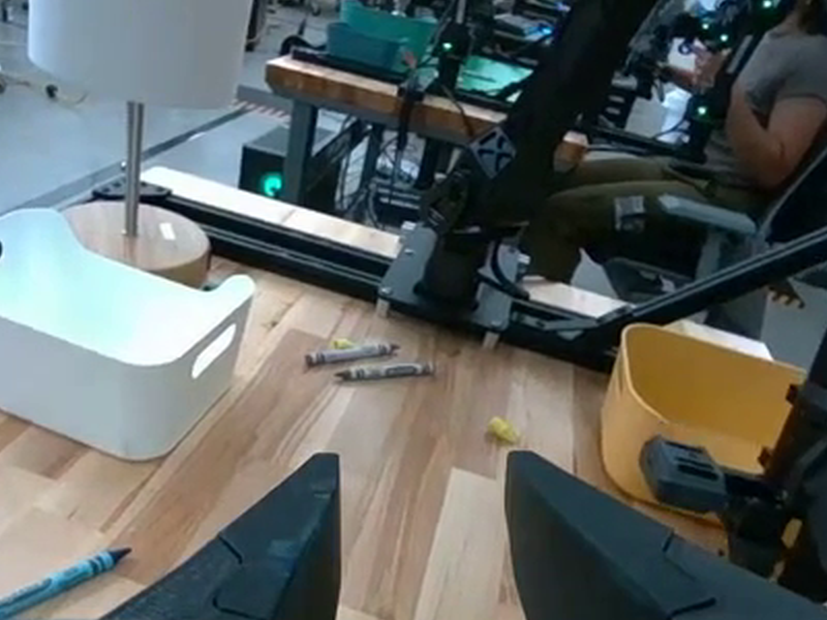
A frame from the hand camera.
> Question for the scene: gripper goes 0.5 m ahead in its facing direction — is the white bin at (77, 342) still beyond it? Answer yes or no.
no
> Is the white bin right of the gripper or left of it?
left
